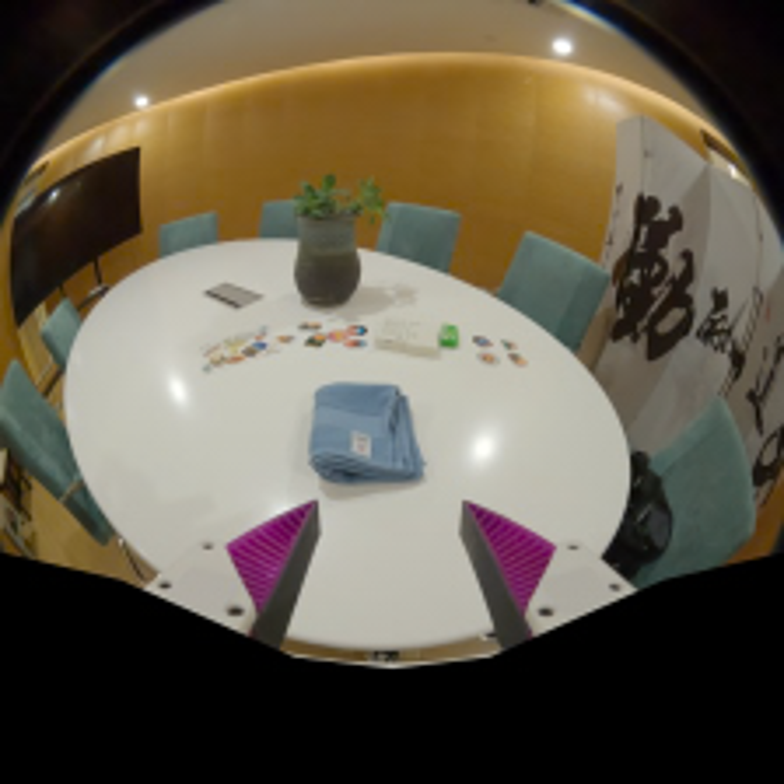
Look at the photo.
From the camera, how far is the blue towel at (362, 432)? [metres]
0.476 metres

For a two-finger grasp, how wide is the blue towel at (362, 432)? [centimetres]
16.0 centimetres

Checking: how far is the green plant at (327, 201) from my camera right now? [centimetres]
70.8 centimetres

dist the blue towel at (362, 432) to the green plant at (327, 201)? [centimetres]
64.1 centimetres

